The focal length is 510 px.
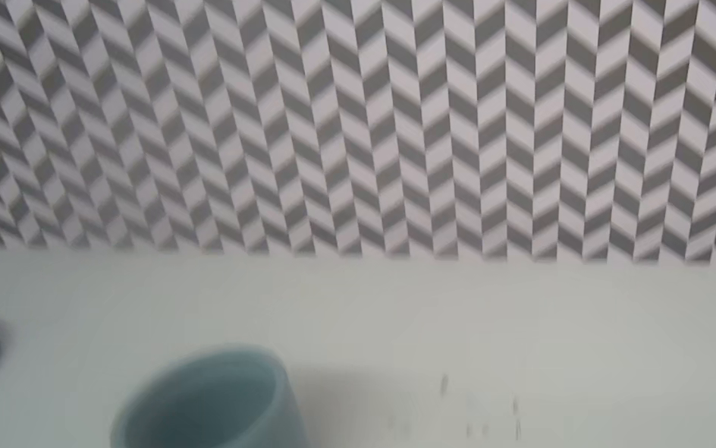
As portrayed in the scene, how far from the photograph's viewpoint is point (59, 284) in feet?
1.821

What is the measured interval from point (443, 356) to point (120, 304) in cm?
30.4

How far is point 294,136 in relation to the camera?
1.642ft

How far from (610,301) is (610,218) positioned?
0.299ft

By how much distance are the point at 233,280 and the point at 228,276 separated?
0.038ft

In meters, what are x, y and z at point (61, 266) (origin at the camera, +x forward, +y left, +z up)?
(0.590, 0.292, -0.043)

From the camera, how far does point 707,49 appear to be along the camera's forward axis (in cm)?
37.4

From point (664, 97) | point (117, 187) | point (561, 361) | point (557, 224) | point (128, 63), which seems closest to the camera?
point (561, 361)

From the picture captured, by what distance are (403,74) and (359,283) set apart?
0.590 feet

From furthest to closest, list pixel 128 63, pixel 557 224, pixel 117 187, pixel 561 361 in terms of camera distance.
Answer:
1. pixel 117 187
2. pixel 128 63
3. pixel 557 224
4. pixel 561 361

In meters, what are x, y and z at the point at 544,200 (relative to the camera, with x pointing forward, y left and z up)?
(0.461, -0.180, 0.020)

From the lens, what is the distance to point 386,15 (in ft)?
1.429

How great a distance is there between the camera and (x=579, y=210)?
453mm

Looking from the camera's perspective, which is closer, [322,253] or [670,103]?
[670,103]

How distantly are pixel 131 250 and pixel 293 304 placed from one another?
0.753ft

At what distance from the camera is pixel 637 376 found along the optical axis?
1.028 ft

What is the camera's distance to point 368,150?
0.489 m

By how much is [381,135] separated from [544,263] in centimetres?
18.8

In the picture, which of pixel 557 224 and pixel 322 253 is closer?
pixel 557 224

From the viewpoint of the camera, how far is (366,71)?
45.9 centimetres

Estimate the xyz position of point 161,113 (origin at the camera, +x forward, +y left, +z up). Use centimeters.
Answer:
(52.5, 17.5, 9.3)

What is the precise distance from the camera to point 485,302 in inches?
16.35

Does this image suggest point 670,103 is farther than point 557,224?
No
